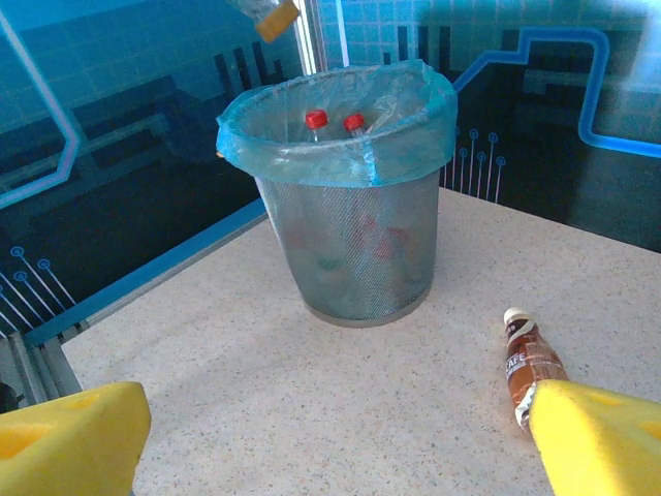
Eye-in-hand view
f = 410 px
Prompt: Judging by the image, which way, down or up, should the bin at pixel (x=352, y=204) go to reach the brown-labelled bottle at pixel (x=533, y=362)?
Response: down

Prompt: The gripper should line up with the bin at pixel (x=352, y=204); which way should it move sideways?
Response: right

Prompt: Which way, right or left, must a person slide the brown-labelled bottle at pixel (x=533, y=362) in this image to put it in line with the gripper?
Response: left

